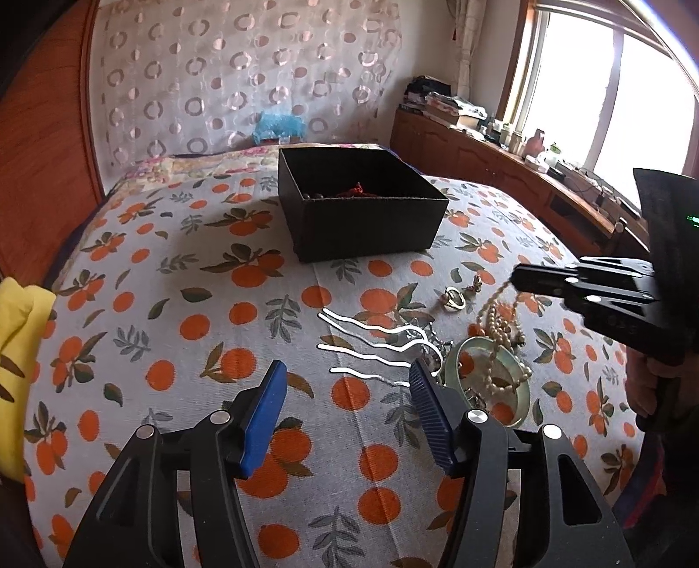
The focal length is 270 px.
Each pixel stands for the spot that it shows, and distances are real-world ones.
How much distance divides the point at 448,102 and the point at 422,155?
0.483m

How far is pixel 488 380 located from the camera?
0.158 meters

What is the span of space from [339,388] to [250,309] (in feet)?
0.257

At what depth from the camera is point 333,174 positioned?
27.5cm

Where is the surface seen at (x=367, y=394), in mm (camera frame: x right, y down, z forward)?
(10, 55, 144)

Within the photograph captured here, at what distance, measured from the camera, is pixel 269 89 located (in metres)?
1.440

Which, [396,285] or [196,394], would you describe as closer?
[196,394]

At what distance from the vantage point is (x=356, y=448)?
0.400 ft

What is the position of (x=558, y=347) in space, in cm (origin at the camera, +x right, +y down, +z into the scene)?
(19.1, 4.6, 18.8)

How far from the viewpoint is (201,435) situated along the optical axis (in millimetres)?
62

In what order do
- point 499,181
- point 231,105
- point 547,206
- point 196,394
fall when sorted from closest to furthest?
1. point 196,394
2. point 547,206
3. point 499,181
4. point 231,105

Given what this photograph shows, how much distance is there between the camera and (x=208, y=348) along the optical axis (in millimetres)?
146

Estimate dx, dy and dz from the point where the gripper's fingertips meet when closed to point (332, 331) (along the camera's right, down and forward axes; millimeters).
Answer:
(-10, -13, 40)

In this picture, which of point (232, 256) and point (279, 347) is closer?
point (279, 347)

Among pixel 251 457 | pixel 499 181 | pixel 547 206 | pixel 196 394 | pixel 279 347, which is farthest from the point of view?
pixel 499 181

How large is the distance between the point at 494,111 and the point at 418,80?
2.116ft

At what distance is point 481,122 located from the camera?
142.1 centimetres

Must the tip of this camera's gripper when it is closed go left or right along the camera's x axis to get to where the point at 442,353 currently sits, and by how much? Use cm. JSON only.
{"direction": "right", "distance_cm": 6.3}

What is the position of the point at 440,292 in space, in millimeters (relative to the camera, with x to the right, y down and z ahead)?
(75, -4, 210)

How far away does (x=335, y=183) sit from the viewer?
0.924 feet

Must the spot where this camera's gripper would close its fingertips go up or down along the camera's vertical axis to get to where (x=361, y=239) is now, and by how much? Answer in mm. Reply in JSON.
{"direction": "up", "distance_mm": 81}

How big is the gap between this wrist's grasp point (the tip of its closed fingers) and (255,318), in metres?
0.074

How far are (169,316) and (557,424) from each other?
290mm

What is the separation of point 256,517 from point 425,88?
2323mm

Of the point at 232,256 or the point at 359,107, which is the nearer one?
the point at 232,256

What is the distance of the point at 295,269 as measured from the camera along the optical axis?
0.204 meters

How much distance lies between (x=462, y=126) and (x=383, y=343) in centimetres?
185.5
